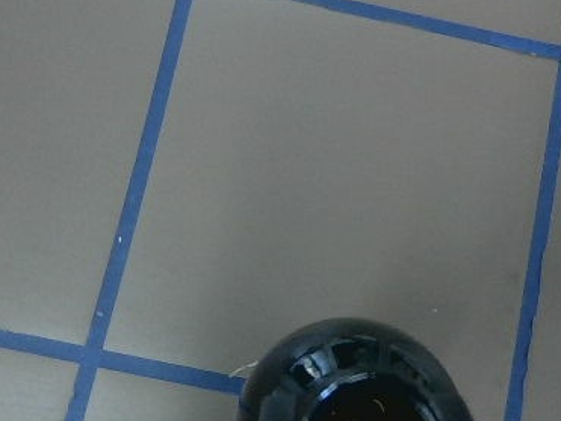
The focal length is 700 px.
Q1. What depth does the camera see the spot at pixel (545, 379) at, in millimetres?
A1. ~405 mm

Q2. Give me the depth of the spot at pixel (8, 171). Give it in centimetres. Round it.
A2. ~41 cm

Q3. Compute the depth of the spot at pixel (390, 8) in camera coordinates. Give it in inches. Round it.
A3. ~17 in

